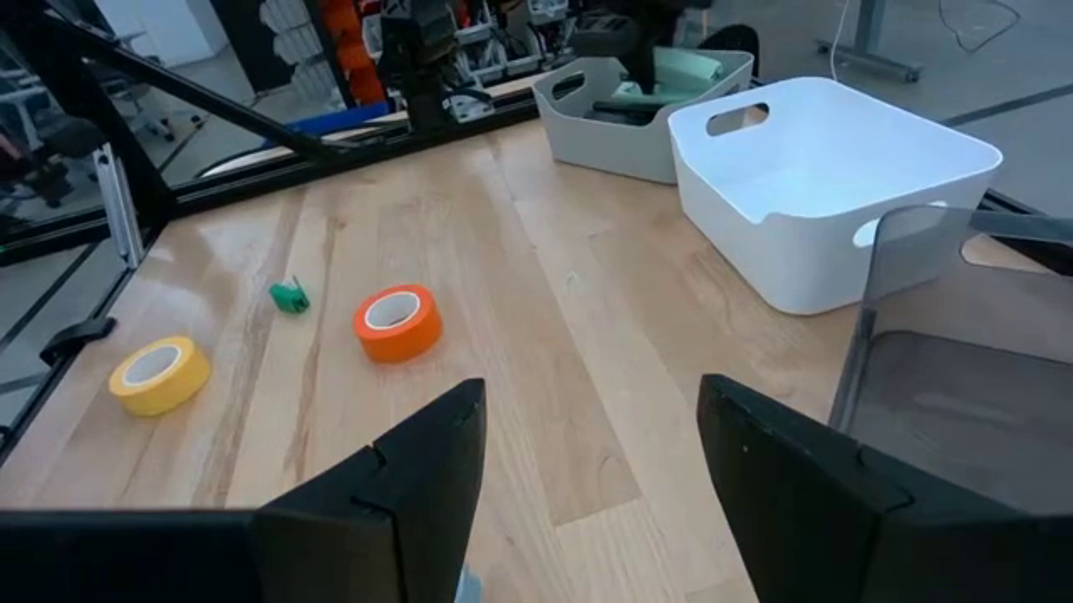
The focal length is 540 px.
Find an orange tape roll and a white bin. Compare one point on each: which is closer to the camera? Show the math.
Orange tape roll: at (396, 317), depth: about 41.0 cm
White bin: at (792, 181), depth: about 47.4 cm
Depths: 41.0 < 47.4
Answer: orange tape roll
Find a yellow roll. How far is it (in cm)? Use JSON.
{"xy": [161, 376], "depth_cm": 39.1}
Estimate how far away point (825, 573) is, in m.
0.066
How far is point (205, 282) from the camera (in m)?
0.541
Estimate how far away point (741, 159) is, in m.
0.476
